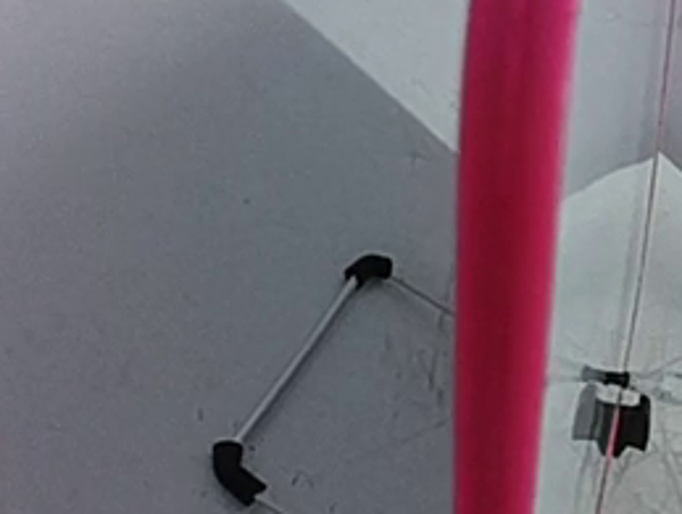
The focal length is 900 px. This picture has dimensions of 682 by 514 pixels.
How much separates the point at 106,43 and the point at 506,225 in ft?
1.43

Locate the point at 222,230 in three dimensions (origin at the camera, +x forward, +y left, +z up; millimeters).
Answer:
(415, 55, 12)

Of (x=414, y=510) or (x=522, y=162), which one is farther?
(x=414, y=510)

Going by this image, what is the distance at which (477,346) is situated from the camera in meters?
0.06

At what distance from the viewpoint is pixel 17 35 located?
0.43 meters

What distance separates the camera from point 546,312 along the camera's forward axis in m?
0.06

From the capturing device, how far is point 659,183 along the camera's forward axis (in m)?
0.67

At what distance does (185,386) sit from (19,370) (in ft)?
0.22

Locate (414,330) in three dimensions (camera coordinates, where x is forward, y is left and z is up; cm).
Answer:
(43.3, -3.6, -3.6)

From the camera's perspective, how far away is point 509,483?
0.07 metres

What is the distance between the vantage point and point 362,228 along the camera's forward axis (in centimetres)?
46.3

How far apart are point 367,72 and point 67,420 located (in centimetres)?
32.2

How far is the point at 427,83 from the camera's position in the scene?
58.8 cm

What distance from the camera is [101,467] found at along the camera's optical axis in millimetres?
311

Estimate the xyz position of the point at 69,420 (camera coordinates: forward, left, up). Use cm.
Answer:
(31.8, 10.1, -5.9)

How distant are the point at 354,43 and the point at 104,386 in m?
0.32

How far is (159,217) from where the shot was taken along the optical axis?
401 mm

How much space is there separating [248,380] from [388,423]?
65mm
